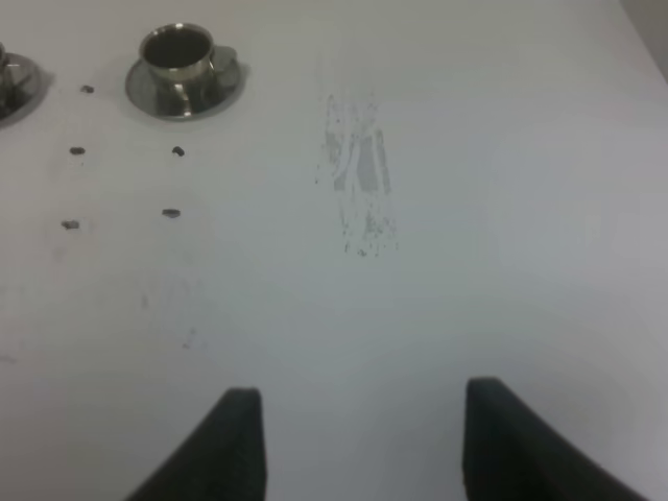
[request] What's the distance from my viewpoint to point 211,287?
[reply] Estimated at 415 mm.
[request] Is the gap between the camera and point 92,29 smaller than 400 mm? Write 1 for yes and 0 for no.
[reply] 0
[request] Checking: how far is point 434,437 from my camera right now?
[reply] About 352 mm.
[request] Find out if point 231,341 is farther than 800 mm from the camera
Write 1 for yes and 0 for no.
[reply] 0
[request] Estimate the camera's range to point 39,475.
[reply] The depth is 88 mm.
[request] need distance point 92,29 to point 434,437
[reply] Best guess: 474 mm.
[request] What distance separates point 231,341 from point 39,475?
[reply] Roughly 305 mm in a straight line.
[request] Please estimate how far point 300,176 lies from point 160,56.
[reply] My estimate is 155 mm.
